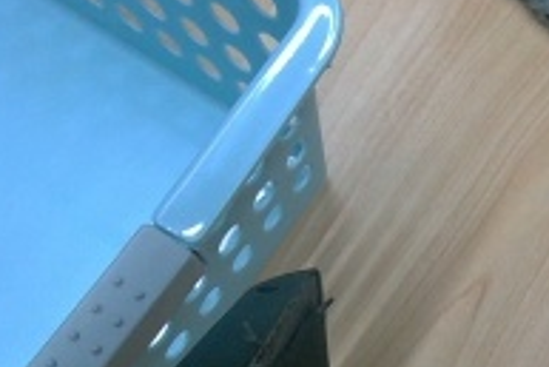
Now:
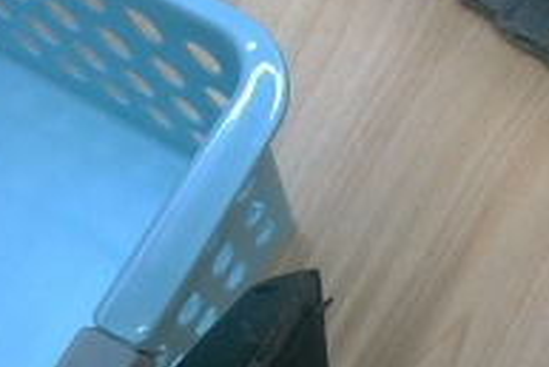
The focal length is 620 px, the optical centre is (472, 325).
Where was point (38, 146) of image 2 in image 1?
[92, 93]
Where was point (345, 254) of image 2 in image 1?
[375, 211]
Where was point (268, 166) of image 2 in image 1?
[312, 110]
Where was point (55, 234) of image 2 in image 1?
[102, 175]
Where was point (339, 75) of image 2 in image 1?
[378, 44]
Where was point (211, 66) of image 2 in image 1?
[269, 10]
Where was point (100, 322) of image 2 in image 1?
[159, 221]
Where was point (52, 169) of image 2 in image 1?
[104, 114]
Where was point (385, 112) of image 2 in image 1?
[420, 81]
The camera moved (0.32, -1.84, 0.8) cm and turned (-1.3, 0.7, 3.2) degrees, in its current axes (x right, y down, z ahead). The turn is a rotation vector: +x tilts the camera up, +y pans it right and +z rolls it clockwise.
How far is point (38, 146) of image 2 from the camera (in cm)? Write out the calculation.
In image 1: (92, 93)
Lens distortion: too large to triangulate
Estimated depth: about 19.5 cm
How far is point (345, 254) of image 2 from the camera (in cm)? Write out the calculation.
In image 1: (375, 211)
Lens distortion: small
With the camera's turn undone = (375, 211) rotated by (1.3, -0.7, -3.2) degrees = (360, 202)
Disparity in y = 202 - 254 = -52 px
Pixels from centre = 202 - 325 = -123 px
Depth = (focal length * move down - pixels from centre * move ahead) / disparity = (620 * (-1.84) - (-123) * 0.8) / (-52) = (-1140.8 - (-98.4)) / (-52) = -1042.4 / (-52) = 20.0 cm
